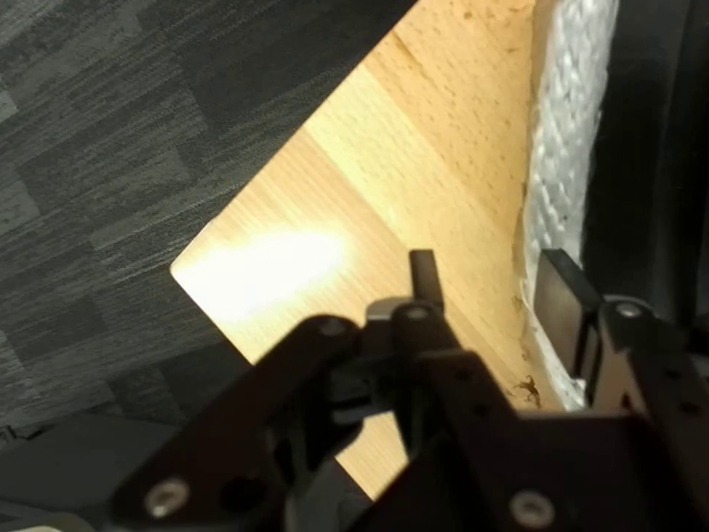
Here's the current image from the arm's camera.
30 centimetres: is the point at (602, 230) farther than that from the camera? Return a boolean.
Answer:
False
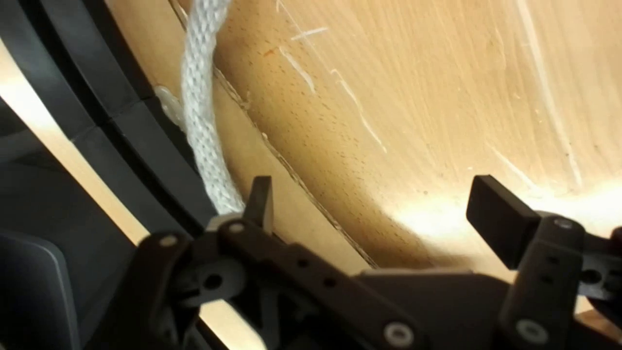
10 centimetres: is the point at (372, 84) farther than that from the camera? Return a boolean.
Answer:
True
